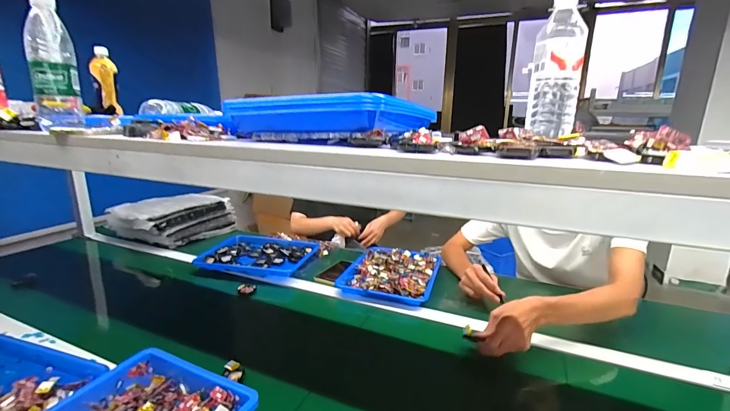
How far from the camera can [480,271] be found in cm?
83.2

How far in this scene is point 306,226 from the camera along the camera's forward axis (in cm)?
145.7

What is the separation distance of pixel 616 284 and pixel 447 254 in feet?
1.44

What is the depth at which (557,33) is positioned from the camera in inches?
20.47

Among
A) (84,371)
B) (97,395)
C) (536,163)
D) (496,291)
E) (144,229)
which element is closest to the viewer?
(536,163)

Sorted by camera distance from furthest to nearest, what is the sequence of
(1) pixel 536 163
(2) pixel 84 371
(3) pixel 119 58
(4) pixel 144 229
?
(3) pixel 119 58 → (4) pixel 144 229 → (2) pixel 84 371 → (1) pixel 536 163

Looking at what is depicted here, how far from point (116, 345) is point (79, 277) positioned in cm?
29.4

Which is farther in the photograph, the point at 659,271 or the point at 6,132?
the point at 659,271

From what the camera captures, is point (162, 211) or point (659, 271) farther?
point (659, 271)

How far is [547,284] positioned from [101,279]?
1.53 meters

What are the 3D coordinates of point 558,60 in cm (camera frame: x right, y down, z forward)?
(28.3, -21.1, 50.6)

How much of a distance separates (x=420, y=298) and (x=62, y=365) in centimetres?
71.7

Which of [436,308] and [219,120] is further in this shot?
[436,308]

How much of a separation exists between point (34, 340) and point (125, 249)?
0.51m

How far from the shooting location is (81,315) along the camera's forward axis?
1.18 m

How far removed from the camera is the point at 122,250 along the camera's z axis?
46.80 inches

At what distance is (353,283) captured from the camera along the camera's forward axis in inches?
36.17

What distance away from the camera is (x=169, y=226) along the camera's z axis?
1.13 meters

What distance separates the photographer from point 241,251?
1.08 metres

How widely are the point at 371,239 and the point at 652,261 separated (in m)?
2.02

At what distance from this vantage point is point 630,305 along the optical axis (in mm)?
733

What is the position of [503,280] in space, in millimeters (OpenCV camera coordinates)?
(450, 245, 1129)

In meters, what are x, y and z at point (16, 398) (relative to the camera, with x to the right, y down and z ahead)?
(-0.524, 0.290, 0.522)
